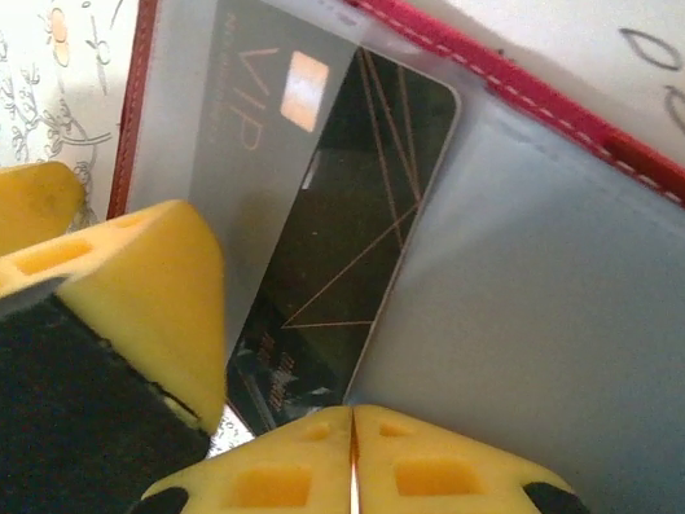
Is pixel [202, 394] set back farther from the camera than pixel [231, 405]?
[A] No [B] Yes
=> A
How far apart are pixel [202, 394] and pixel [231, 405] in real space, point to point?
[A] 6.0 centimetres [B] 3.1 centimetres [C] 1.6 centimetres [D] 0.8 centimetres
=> A
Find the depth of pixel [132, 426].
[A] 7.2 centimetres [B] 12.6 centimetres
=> A
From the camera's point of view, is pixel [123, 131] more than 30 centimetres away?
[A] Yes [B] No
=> B
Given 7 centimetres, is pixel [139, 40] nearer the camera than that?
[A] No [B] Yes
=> A
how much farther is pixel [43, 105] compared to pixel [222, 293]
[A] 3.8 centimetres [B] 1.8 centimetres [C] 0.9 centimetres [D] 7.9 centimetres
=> D
